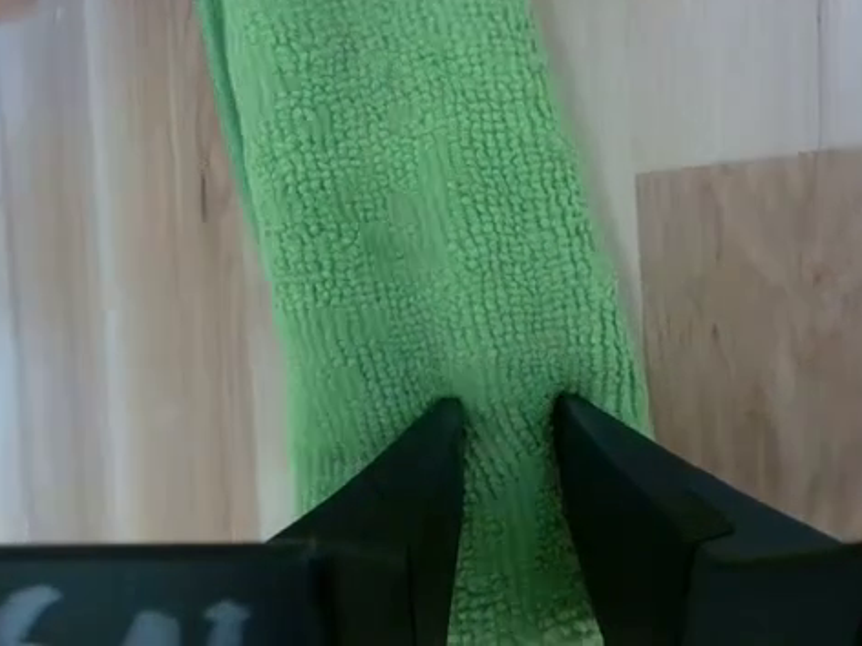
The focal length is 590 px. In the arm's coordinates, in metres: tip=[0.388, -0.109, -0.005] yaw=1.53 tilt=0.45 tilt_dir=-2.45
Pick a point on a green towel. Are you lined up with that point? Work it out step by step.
Green towel: at (444, 298)
Where the gripper would land: (507, 427)
Offset right in the picture ~ -0.011 m
Offset up in the picture ~ 0.024 m
Picture right, in the arm's axes = (cos(yaw), sin(yaw)) = (cos(1.53), sin(1.53)) = (0.041, 0.999)
Picture up, in the arm's axes = (-sin(yaw), cos(yaw)) = (-0.999, 0.041)
Move = offset right * picture right + offset up * picture up = -0.011 * (0.041, 0.999) + 0.024 * (-0.999, 0.041) = (-0.024, -0.010) m
Target = tip + move = (0.388, -0.109) + (-0.024, -0.010) = (0.364, -0.119) m
Distance to move = sqrt((-0.024)**2 + (-0.010)**2) = 0.026 m
Lined up (within 0.02 m)? 0.026 >= 0.02, so no
